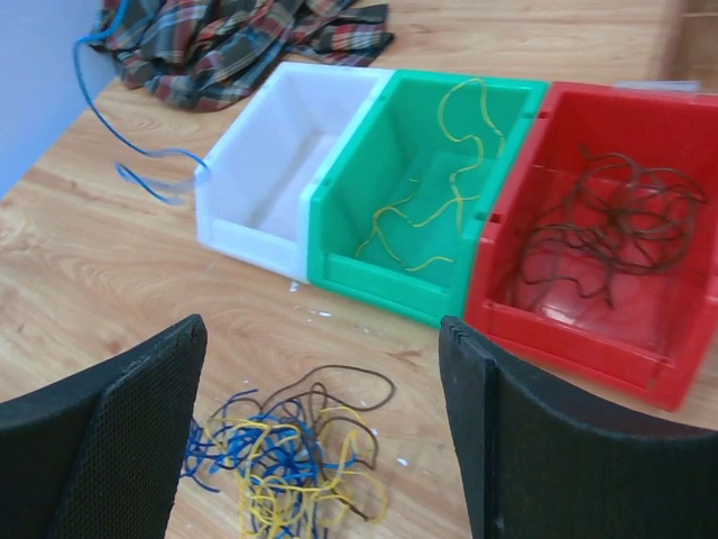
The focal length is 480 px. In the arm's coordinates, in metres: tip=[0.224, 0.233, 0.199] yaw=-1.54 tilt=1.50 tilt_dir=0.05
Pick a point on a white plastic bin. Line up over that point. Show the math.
White plastic bin: pixel (272, 156)
Spot straight below the gripper: (424, 472)
Gap right in the image ≈ -0.111 m
Gap up in the image ≈ 0.283 m
Image right, in the arm's axes = (cos(yaw), sin(yaw)) = (cos(-1.54), sin(-1.54)) = (0.031, -1.000)
Image up, in the arm's axes = (-sin(yaw), cos(yaw)) = (1.000, 0.031)
Move = gap right * image right + gap up * image up = -0.111 * (0.031, -1.000) + 0.283 * (1.000, 0.031) = (0.280, 0.120) m
New position = tip + move = (0.224, 0.233) + (0.280, 0.120) = (0.504, 0.353) m
Length of the move = sqrt(0.280^2 + 0.120^2) = 0.305 m
Lined up to begin with (within 0.02 m)? 0.305 >= 0.02, so no
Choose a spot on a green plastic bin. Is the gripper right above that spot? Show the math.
Green plastic bin: pixel (365, 266)
Spot straight below the gripper: (424, 472)
Gap right in the image ≈ -0.021 m
Gap up in the image ≈ 0.126 m
Image right, in the arm's axes = (cos(yaw), sin(yaw)) = (cos(-1.54), sin(-1.54)) = (0.031, -1.000)
Image up, in the arm's axes = (-sin(yaw), cos(yaw)) = (1.000, 0.031)
Move = gap right * image right + gap up * image up = -0.021 * (0.031, -1.000) + 0.126 * (1.000, 0.031) = (0.125, 0.025) m
New position = tip + move = (0.224, 0.233) + (0.125, 0.025) = (0.349, 0.258) m
Length of the move = sqrt(0.125^2 + 0.025^2) = 0.127 m
Lined up (within 0.02 m)? 0.127 >= 0.02, so no
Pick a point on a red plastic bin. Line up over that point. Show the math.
Red plastic bin: pixel (695, 137)
Spot straight below the gripper: (424, 472)
Gap right in the image ≈ 0.195 m
Gap up in the image ≈ 0.167 m
Image right, in the arm's axes = (cos(yaw), sin(yaw)) = (cos(-1.54), sin(-1.54)) = (0.031, -1.000)
Image up, in the arm's axes = (-sin(yaw), cos(yaw)) = (1.000, 0.031)
Move = gap right * image right + gap up * image up = 0.195 * (0.031, -1.000) + 0.167 * (1.000, 0.031) = (0.173, -0.190) m
New position = tip + move = (0.224, 0.233) + (0.173, -0.190) = (0.397, 0.043) m
Length of the move = sqrt(0.173^2 + (-0.190)^2) = 0.257 m
Lined up to begin with (within 0.02 m)? 0.257 >= 0.02, so no
